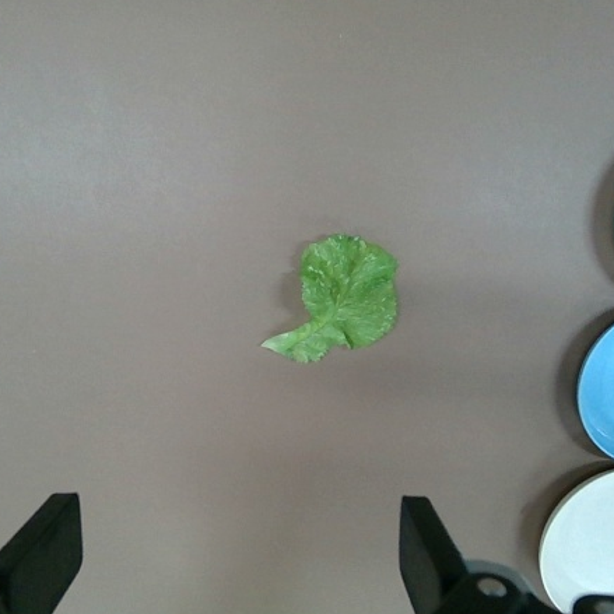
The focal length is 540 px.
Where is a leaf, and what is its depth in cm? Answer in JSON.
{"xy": [348, 295], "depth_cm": 60.0}
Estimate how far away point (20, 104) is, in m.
0.556
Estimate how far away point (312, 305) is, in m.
0.604
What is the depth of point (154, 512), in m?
0.652
